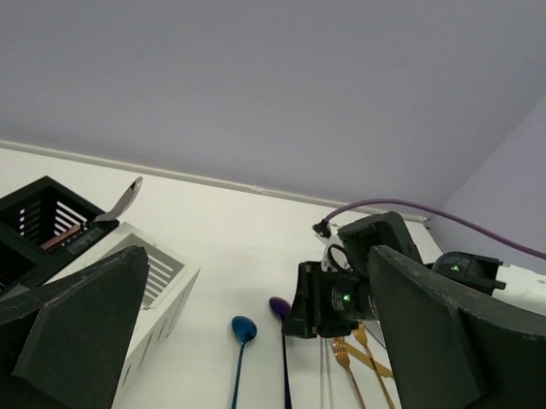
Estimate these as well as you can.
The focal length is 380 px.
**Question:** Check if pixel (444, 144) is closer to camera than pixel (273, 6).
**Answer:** nope

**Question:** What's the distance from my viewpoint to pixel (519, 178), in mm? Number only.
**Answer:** 895

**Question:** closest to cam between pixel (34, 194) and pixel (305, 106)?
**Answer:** pixel (34, 194)

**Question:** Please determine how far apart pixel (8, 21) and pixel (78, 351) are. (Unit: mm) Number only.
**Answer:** 633

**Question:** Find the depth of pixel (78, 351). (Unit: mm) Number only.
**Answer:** 95

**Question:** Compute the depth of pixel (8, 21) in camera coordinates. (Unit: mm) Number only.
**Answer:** 543

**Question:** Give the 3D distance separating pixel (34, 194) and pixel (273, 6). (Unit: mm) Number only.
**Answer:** 449

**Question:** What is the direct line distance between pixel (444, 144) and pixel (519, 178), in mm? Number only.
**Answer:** 192

